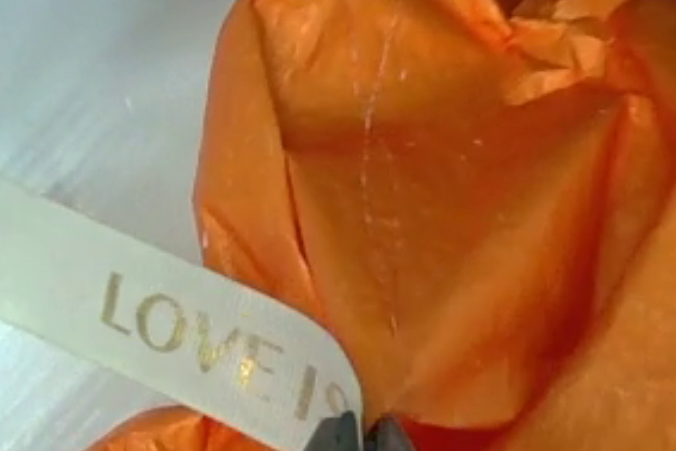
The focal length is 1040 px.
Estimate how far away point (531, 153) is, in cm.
17.1
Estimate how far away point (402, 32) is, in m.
0.183
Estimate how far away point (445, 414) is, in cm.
15.6
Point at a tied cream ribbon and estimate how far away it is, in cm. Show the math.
Location: (168, 323)
Edges: (129, 375), (183, 261)
Size in pixels = √((183 - 129)² + (375 - 261)²) = 126 px
True size ≈ 2.2 cm
Depth = focal length × true size / size in pixels = 1040 × 2.2 / 126 = 18.2 cm
